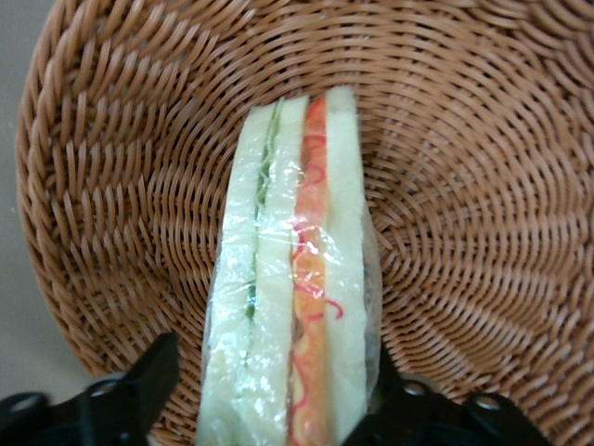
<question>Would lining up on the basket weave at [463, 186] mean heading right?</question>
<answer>Yes.</answer>
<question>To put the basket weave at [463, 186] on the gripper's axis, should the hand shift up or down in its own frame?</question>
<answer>Up.</answer>
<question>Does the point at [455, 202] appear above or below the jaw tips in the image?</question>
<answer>Above.</answer>
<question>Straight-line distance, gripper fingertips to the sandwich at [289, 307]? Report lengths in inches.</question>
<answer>About 2.5in.</answer>
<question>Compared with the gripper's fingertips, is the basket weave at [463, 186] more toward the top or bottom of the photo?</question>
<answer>Top.</answer>
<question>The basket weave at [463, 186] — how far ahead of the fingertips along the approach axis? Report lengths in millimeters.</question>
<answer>About 18mm.</answer>
